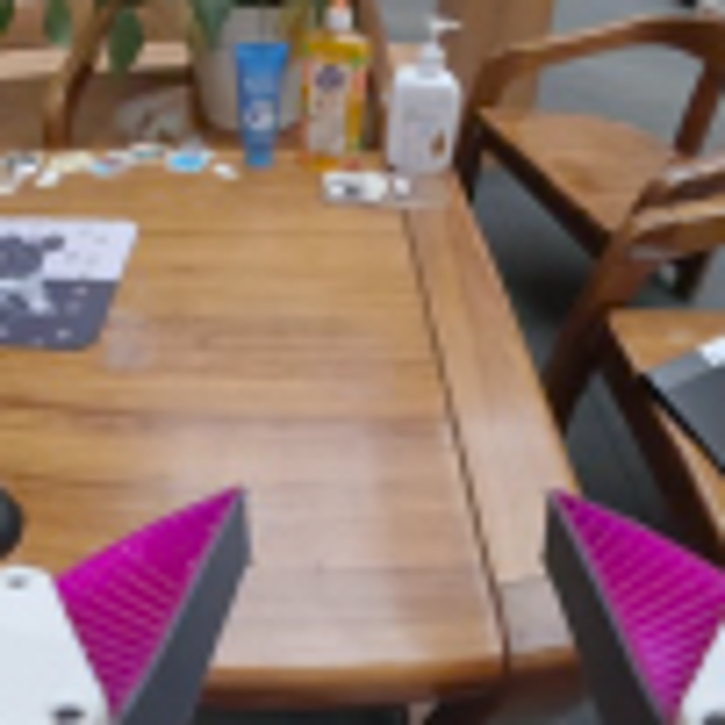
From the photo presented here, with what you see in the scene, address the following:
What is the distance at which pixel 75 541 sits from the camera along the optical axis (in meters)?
0.386

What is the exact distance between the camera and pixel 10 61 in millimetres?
1643

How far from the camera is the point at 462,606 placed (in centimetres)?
38.3

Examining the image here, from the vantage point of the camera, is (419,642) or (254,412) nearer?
(419,642)

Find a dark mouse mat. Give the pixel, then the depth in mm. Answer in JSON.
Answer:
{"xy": [17, 283], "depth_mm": 563}

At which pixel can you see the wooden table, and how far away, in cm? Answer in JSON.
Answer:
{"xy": [276, 369], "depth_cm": 52.3}

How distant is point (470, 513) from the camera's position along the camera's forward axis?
438 millimetres

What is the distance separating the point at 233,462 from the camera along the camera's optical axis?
45.3 centimetres

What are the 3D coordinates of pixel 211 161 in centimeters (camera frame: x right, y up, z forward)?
(-19.9, 25.6, 77.2)

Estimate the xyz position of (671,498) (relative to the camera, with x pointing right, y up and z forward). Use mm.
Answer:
(382, -184, 712)

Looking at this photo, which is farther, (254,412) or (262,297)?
(262,297)

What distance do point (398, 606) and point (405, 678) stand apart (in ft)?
0.161

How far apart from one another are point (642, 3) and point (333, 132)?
239.32 inches

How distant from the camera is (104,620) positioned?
3.98 inches

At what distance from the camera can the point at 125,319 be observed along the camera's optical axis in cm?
54.8

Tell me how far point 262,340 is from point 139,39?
2.470ft

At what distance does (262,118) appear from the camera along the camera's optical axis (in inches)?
28.77

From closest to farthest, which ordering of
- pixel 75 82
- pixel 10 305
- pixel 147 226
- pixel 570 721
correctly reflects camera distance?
pixel 10 305
pixel 147 226
pixel 570 721
pixel 75 82

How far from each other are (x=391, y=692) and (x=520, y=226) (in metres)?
1.716
